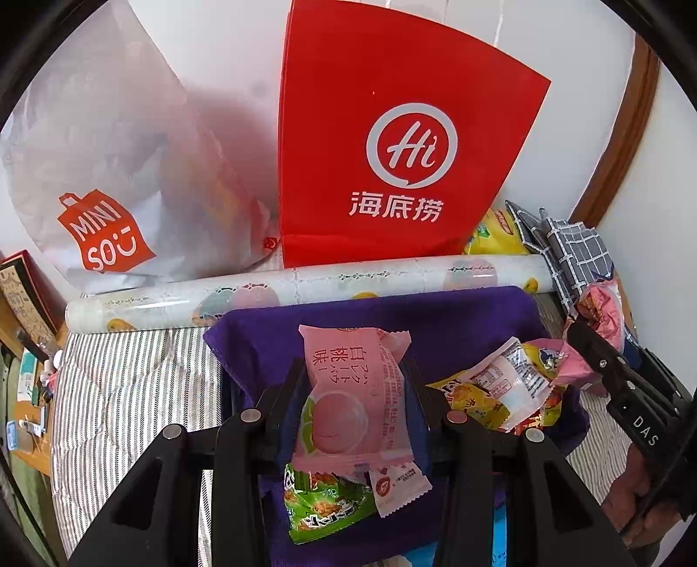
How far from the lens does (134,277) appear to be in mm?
191

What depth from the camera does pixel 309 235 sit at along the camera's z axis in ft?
0.860

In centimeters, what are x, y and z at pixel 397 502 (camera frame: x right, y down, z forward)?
(2.5, 11.8, 11.9)

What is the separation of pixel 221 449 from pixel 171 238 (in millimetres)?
190

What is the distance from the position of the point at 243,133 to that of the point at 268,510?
0.355m

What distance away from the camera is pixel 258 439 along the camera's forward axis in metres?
0.066

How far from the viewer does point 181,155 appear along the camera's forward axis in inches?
5.74

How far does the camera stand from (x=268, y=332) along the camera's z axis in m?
0.221

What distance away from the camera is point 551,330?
1.012ft

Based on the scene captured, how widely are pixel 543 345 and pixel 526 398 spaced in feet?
0.215

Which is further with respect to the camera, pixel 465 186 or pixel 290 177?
pixel 465 186

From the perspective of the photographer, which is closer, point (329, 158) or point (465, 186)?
point (329, 158)

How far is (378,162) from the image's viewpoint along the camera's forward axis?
8.26 inches

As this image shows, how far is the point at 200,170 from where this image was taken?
0.173 meters

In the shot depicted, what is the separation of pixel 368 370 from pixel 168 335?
0.225 m

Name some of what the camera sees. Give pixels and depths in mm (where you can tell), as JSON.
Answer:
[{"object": "loose snacks", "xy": [501, 388], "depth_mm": 185}, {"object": "white plastic bag", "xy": [109, 175]}, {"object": "purple cloth", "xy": [436, 314], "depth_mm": 269}, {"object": "striped bed", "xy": [131, 393]}, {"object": "patterned roll", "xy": [305, 284], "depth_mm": 231}, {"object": "pink peach snack packet", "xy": [355, 401], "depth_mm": 97}]

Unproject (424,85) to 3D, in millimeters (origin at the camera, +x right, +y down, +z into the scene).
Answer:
(55, -163, 154)

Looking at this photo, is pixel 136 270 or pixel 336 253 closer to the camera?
pixel 136 270
